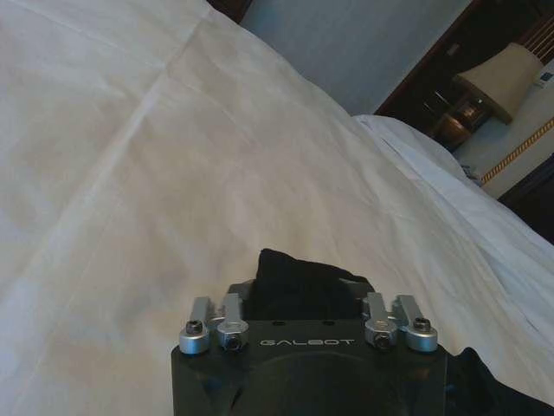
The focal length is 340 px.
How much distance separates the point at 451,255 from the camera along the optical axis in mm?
575

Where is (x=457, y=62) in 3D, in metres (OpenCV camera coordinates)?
(1.557, -1.308, 2.959)

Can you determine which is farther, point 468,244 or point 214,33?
point 468,244

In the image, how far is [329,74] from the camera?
10.133 feet

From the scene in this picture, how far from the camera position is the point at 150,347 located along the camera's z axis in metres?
0.152

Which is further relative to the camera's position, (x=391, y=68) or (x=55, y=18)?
(x=391, y=68)

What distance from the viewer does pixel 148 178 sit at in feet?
0.757

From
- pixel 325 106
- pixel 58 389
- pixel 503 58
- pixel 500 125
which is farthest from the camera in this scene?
pixel 500 125

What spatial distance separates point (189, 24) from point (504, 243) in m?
0.797

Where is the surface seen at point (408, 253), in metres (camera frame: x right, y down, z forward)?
(0.175, 0.055, 0.464)

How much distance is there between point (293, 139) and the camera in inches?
20.19

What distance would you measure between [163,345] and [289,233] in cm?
16.9

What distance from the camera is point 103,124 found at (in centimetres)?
24.3

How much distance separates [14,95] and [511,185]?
2.258 metres

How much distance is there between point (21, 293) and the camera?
0.433 feet

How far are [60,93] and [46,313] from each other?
0.179 meters

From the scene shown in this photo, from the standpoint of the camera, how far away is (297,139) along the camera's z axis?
0.525 metres

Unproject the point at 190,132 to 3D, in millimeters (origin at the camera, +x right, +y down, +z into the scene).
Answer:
(-83, -75, 319)

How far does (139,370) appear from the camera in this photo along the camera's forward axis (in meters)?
0.142

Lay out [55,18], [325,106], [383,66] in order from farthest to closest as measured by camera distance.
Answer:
[383,66], [325,106], [55,18]

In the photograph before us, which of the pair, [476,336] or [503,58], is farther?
[503,58]

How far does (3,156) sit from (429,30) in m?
3.519

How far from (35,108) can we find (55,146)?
39mm
